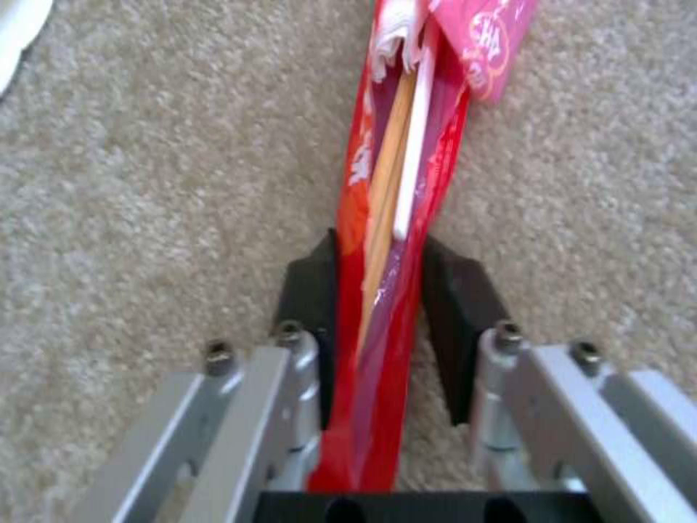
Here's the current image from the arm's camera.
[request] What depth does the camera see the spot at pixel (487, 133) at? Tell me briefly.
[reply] From the viewpoint of this photo, the spot at pixel (487, 133) is 14 cm away.
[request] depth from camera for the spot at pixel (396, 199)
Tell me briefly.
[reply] The distance from the camera to the spot at pixel (396, 199) is 12 cm.
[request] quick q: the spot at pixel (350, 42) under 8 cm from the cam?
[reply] No
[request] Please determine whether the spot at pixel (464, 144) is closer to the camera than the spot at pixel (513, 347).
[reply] No
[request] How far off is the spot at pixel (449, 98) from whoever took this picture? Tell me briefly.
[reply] The distance from the camera to the spot at pixel (449, 98) is 12 cm.
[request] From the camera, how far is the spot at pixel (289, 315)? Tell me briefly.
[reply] From where the picture was taken, the spot at pixel (289, 315) is about 9 cm away.
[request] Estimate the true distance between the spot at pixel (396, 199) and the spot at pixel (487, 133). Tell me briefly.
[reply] distance from the spot at pixel (396, 199) to the spot at pixel (487, 133) is roughly 5 cm
